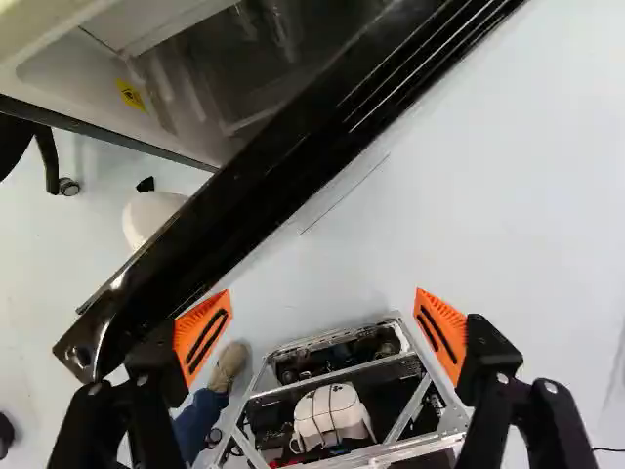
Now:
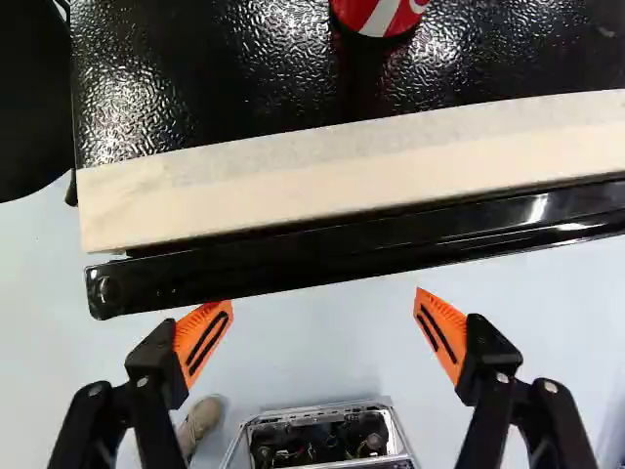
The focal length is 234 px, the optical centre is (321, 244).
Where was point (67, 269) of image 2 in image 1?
[74, 255]
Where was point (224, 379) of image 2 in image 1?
[241, 324]
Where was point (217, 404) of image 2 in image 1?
[242, 345]
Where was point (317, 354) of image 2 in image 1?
[322, 285]
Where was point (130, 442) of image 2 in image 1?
hidden
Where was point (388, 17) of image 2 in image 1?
out of view
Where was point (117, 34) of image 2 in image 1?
out of view
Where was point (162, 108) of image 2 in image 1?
out of view
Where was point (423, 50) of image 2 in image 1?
out of view
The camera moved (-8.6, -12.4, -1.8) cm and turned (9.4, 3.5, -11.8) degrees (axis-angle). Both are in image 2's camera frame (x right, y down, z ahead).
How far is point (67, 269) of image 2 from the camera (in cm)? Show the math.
In image 1: (74, 255)
Lens distortion: too large to triangulate
Depth by eye: about 94.8 cm
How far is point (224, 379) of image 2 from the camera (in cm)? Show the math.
In image 1: (241, 324)
Lens distortion: small
Corrected for the turn = (241, 324) rotated by (-9.4, -3.5, 11.8) degrees = (198, 350)
Parallax in y = 350 - 379 = -29 px
Pixels from centre = 350 - 244 = 106 px
Depth = (focal length * move down - pixels from centre * move ahead) / parallax = (234 * (-12.4) - 106 * (-1.8)) / (-29) = (-2901.6 - (-190.8)) / (-29) = -2710.8 / (-29) = 93.5 cm
